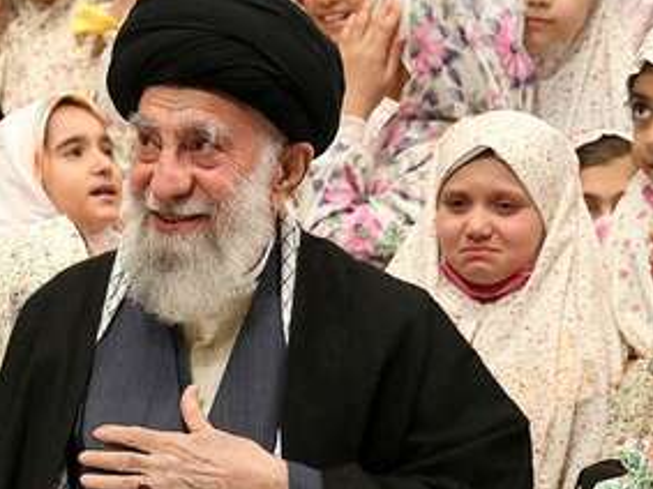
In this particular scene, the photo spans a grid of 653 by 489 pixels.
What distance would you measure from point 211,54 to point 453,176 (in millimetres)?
1230

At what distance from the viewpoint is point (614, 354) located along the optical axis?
4.66 m

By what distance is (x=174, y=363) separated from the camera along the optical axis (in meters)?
3.68

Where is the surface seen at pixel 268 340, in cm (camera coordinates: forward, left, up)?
(368, 10, -16)

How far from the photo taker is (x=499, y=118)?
15.6 ft

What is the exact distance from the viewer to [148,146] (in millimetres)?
3743

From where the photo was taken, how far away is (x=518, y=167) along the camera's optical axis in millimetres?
4673

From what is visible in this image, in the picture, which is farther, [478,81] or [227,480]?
[478,81]

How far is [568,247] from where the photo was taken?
15.4 feet

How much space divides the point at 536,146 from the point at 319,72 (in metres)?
1.08

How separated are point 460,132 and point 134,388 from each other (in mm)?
1373

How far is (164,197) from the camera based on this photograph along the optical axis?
143 inches

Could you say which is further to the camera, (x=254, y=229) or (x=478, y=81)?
(x=478, y=81)

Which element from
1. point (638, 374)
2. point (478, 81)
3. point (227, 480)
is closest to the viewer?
point (227, 480)

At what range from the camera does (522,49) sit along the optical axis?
563cm

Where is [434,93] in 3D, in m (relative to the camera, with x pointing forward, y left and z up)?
(5.47, -0.27, 0.38)

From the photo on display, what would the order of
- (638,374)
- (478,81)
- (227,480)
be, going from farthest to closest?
(478,81), (638,374), (227,480)

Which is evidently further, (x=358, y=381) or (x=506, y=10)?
(x=506, y=10)

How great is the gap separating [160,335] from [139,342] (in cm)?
4

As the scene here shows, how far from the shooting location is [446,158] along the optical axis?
4.76 m

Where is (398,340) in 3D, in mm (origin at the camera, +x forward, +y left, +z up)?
(3667, -120, -162)

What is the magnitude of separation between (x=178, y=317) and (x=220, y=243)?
0.47 feet

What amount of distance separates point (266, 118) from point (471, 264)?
1.06 m
